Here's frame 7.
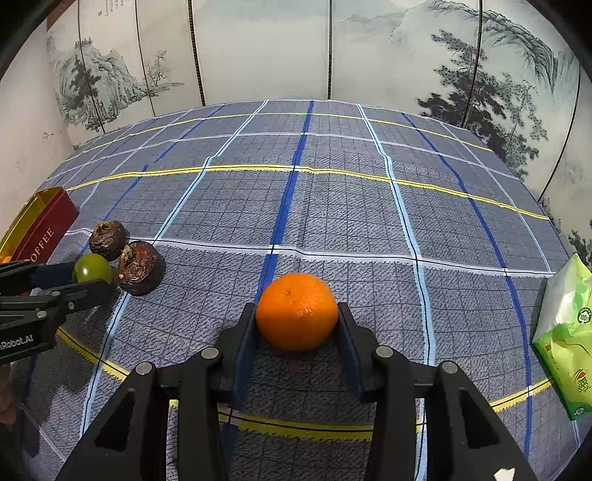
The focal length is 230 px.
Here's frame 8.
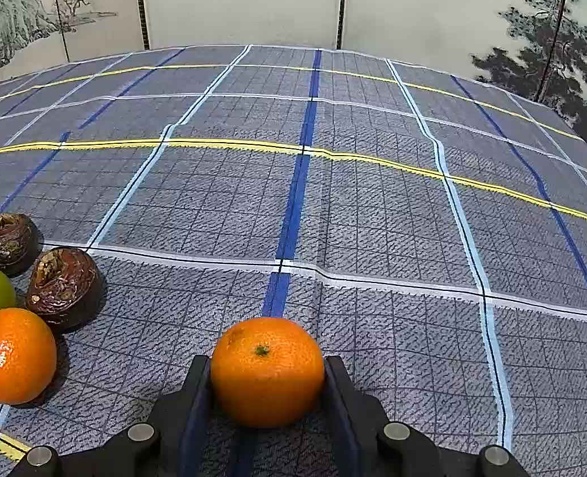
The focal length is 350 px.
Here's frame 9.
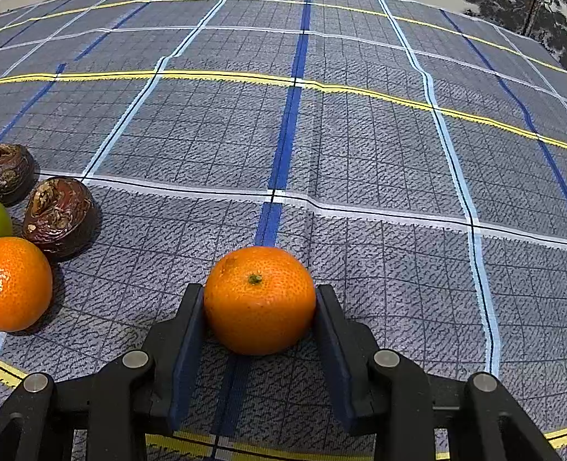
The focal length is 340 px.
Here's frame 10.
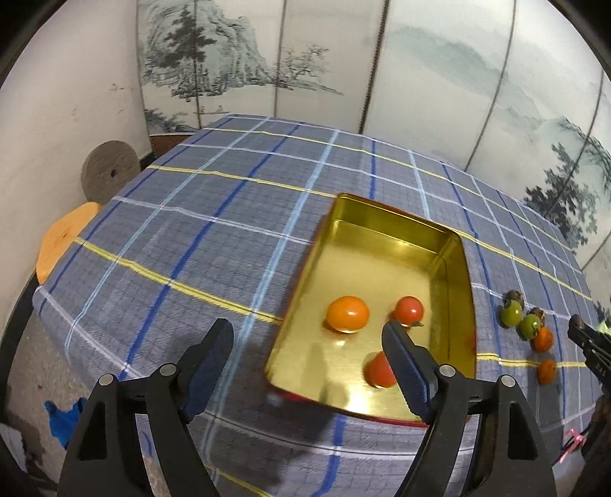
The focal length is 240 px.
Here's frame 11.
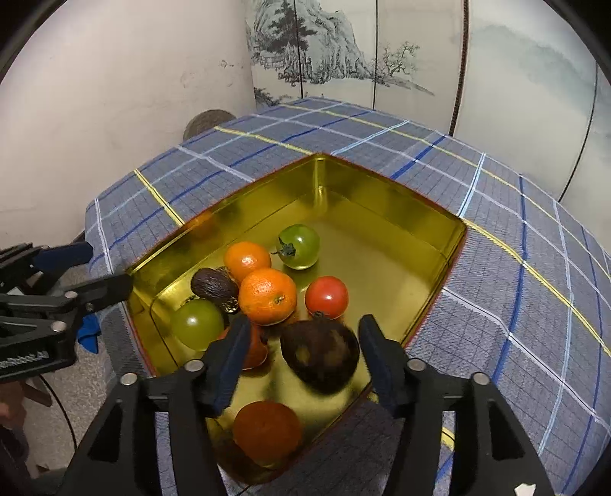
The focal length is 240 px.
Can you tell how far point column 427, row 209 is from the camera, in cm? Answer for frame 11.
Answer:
19.0
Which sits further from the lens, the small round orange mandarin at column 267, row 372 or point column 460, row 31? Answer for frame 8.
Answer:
point column 460, row 31
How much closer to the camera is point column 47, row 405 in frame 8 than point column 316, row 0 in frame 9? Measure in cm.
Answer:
25.7
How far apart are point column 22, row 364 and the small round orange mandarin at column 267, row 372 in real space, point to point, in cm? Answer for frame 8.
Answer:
8.8
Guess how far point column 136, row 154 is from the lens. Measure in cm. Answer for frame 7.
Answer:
30.3
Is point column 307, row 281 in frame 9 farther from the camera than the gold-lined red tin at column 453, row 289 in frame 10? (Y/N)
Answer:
N
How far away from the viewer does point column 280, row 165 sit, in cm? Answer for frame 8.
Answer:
22.3
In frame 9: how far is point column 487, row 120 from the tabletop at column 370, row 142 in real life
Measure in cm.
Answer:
11.7
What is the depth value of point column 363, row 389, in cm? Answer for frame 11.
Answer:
13.3
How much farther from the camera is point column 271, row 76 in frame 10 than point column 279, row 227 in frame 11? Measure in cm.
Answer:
65.5
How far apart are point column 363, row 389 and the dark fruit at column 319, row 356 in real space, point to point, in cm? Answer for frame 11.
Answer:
4.5
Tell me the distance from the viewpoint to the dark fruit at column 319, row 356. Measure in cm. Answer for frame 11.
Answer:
12.2
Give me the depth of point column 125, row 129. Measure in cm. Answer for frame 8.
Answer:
26.2
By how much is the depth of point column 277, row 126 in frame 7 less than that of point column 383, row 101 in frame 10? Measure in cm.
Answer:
40.7
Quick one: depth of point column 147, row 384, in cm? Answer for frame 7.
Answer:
5.4
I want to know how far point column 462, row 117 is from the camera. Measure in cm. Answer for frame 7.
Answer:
51.8
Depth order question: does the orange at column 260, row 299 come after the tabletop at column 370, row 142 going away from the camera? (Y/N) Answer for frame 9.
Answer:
N
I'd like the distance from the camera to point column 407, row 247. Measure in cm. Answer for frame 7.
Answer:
15.7
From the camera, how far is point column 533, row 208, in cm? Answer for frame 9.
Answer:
16.9
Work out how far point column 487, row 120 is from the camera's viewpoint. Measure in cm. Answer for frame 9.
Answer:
22.0
